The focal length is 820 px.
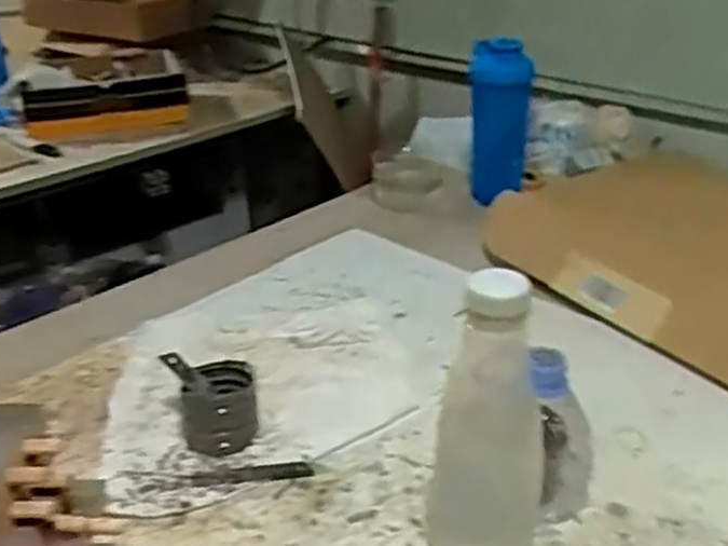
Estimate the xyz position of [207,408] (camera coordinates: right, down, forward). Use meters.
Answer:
(-0.132, 0.114, 0.694)

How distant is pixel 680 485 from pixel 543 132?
69.8 centimetres

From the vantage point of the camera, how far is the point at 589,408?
0.741 metres

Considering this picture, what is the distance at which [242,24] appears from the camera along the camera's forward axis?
196.8cm

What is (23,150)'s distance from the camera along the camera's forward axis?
167.8cm

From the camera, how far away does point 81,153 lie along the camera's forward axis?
67.64 inches

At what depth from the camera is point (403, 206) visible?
118.0 cm

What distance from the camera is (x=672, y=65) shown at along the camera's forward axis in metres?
1.742

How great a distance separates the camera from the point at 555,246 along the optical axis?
939mm

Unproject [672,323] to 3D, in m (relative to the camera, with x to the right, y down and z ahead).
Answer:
(0.308, 0.050, 0.813)

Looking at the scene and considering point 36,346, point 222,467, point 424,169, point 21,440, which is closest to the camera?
point 21,440

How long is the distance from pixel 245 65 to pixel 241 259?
3.489ft

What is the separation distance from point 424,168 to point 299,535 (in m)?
0.637

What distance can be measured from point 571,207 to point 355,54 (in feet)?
2.842

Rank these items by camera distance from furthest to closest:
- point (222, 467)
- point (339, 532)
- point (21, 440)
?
point (222, 467), point (339, 532), point (21, 440)

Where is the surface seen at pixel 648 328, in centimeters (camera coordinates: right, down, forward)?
(28.7, 5.6, 82.1)

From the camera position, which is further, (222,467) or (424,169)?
(424,169)

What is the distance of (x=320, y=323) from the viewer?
2.767 ft

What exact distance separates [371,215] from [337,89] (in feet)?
2.210

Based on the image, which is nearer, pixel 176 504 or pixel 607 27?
pixel 176 504

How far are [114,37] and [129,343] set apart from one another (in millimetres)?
1479

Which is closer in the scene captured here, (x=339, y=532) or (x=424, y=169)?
(x=339, y=532)

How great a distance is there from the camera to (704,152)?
128.5cm
